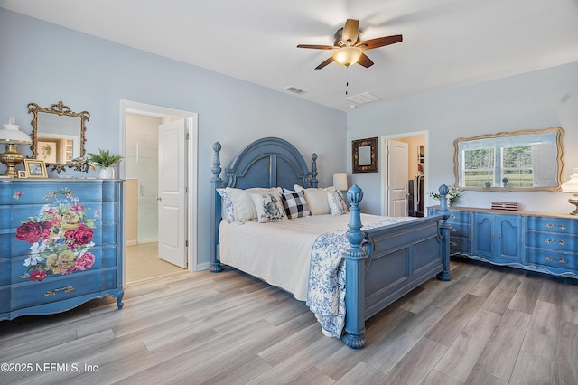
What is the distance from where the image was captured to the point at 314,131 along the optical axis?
17.6ft

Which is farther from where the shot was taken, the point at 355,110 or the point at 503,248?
the point at 355,110

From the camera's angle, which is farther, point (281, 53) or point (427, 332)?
point (281, 53)

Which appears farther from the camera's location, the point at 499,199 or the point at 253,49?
the point at 499,199

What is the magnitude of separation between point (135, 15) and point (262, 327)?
10.1 feet

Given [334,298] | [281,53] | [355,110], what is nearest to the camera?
[334,298]

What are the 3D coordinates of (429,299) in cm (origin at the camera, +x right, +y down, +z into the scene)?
(146, 112, 289)

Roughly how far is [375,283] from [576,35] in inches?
133

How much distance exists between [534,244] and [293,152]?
3.58 metres

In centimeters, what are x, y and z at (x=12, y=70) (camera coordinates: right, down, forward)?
(-255, -112, 255)

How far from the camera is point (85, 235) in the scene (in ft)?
8.20

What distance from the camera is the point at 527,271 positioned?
3.78m

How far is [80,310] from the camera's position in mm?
2643

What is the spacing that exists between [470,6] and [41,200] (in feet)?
13.3

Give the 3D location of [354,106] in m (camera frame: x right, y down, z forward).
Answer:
(1.30, -1.71, 5.48)

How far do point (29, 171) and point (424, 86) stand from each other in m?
5.14

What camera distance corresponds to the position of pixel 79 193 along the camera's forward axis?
2480 mm

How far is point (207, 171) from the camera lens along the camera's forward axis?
12.7ft

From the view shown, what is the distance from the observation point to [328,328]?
2.18 m

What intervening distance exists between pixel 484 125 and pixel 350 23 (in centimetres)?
321

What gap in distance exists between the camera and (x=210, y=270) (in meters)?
3.80

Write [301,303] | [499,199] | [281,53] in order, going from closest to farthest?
[301,303], [281,53], [499,199]

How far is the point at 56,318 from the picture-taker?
249 centimetres
